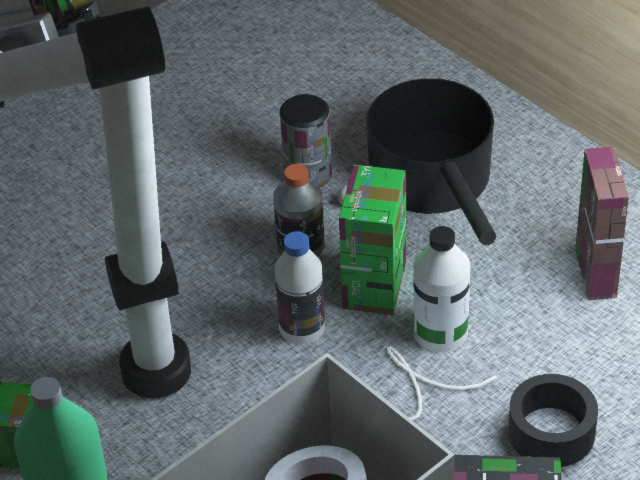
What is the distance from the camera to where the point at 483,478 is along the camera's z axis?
2.018 m

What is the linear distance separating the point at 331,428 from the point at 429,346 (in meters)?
0.199

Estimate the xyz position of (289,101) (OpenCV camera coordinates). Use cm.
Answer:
(-4.1, -18.4, 240.7)

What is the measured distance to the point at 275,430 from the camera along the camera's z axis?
2035mm

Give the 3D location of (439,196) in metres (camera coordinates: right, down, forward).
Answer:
(0.158, -0.058, 2.399)

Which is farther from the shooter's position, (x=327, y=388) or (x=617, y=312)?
(x=617, y=312)

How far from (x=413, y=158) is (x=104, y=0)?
1.371 metres

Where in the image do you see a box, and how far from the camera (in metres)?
(373, 239), 2.205 metres

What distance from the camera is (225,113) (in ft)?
8.462

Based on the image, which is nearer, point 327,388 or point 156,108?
point 327,388

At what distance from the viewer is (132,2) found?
145.94 inches

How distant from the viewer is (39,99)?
102.96 inches

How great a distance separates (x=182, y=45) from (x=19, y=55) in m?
0.831

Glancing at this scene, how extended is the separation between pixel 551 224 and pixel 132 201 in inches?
27.01

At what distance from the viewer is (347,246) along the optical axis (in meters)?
2.223

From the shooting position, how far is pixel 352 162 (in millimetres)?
2498

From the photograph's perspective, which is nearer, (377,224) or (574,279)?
(377,224)

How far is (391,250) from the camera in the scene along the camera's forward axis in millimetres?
2212
